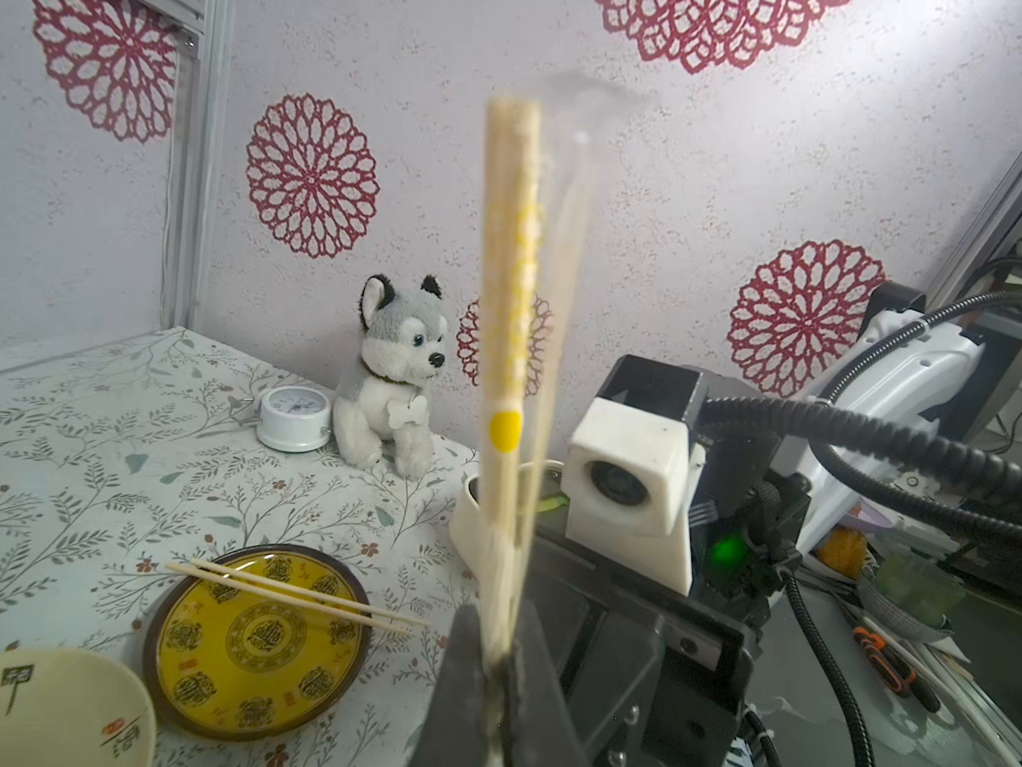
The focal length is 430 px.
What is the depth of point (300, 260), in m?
0.68
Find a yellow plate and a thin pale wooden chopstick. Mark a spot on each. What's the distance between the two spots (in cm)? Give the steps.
Yellow plate: at (250, 664), depth ~ 31.7 cm
Thin pale wooden chopstick: at (198, 562), depth ~ 35.3 cm
Gap in the image plane ~ 8.4 cm
Depth gap = 35.3 - 31.7 = 3.6 cm
Total distance = sqrt(gap in the image plane**2 + depth gap**2) = sqrt(8.4**2 + 3.6**2) = 9.1 cm
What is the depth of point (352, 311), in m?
0.69
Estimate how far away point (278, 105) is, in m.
0.62
